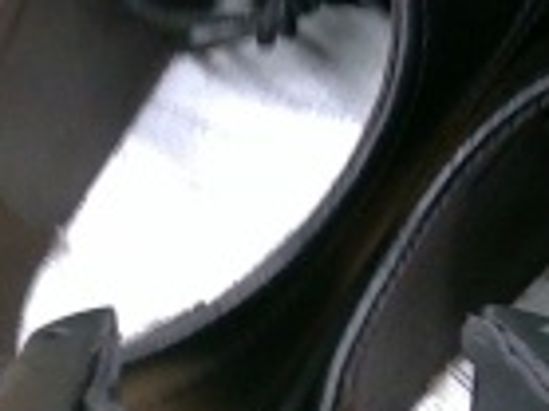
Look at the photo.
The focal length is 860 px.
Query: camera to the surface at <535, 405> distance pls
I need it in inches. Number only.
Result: 3.2
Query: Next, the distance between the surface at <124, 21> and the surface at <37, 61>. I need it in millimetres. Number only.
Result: 27
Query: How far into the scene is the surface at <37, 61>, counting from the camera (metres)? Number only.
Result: 0.175
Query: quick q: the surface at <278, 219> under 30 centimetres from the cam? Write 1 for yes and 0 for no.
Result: 1
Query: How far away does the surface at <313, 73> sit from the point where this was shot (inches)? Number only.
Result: 9.0
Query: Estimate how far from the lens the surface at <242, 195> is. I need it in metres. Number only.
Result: 0.226
